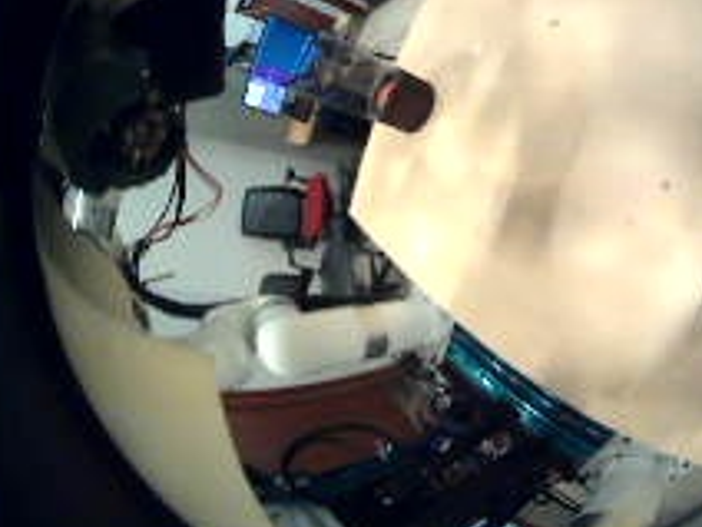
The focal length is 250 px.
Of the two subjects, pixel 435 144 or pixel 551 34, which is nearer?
pixel 551 34

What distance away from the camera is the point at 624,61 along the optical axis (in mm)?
87

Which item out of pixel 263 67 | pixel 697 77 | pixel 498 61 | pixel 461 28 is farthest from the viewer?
pixel 263 67

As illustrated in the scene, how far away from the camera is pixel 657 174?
96mm

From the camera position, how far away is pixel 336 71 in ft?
1.15

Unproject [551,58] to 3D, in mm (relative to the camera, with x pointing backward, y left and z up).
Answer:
(-170, -234, 261)

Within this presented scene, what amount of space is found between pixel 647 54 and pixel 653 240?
215 mm

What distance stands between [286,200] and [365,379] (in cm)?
148.1

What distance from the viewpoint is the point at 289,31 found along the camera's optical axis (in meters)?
1.30

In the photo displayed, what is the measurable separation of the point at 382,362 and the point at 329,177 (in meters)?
1.89

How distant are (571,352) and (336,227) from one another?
2.27 m

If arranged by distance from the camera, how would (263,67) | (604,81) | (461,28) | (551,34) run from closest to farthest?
(604,81), (551,34), (461,28), (263,67)

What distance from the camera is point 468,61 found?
310 millimetres

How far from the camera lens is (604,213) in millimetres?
158

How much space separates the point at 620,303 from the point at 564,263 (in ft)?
0.26

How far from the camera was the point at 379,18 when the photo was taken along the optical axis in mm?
2413

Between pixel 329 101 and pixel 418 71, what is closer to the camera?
pixel 329 101

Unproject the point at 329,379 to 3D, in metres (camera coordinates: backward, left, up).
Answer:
(-1.666, 0.184, -0.724)

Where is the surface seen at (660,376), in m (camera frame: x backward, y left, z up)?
(-0.119, -0.265, -0.157)

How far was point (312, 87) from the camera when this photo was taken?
1.218 feet

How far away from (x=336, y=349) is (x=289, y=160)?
2556 millimetres

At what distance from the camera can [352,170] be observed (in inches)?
99.45

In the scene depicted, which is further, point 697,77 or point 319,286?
point 319,286
